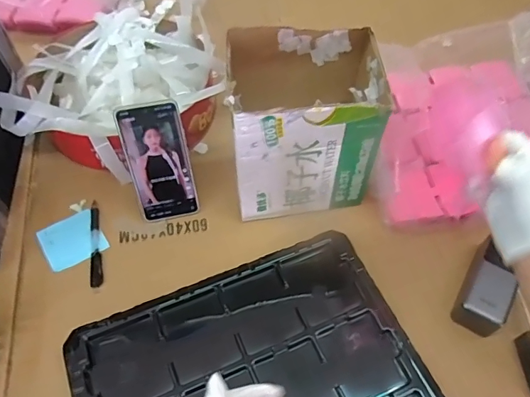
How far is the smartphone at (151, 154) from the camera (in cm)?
58.5
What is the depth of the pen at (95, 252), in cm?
60.0
